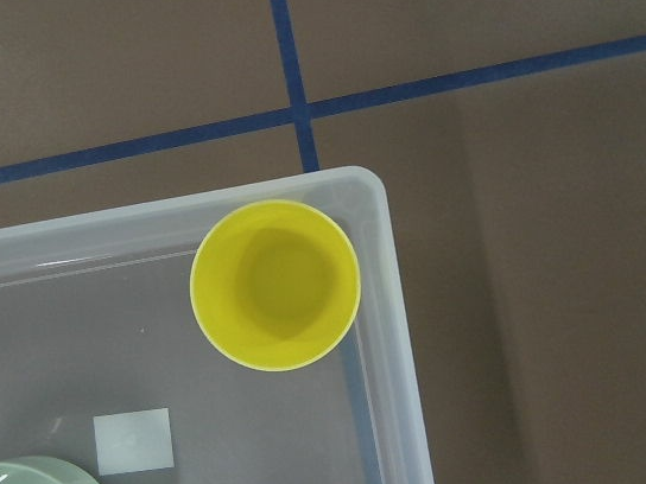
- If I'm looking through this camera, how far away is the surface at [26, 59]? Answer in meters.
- About 0.338 meters.
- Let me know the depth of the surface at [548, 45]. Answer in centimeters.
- About 34.1 centimeters.
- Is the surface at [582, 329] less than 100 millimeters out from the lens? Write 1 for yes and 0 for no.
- 0
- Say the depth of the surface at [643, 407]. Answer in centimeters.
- About 32.8 centimeters.
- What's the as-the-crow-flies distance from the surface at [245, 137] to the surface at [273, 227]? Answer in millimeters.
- About 80 millimeters.
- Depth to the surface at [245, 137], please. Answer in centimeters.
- About 33.6 centimeters.
